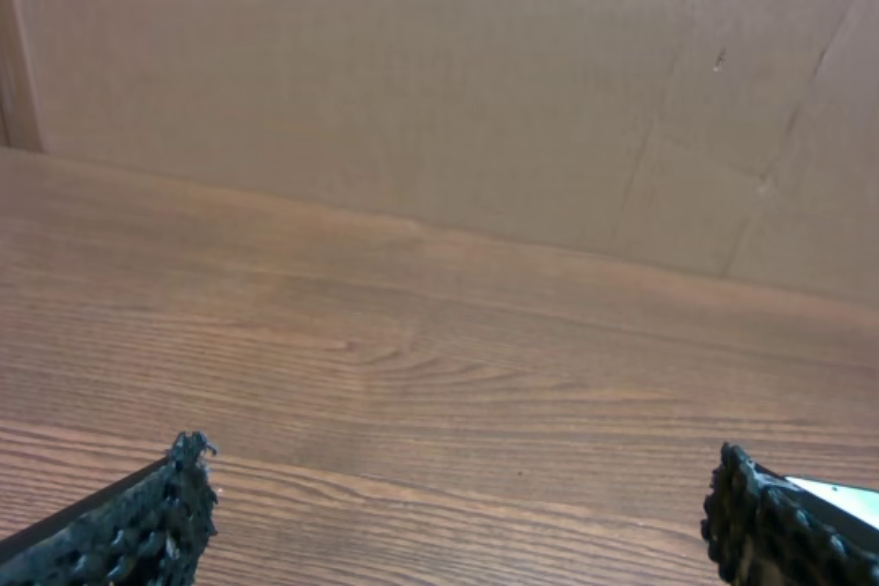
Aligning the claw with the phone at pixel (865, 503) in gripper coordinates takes 26 centimeters right and 20 centimeters down.
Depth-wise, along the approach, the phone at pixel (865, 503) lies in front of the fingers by 17 centimeters.
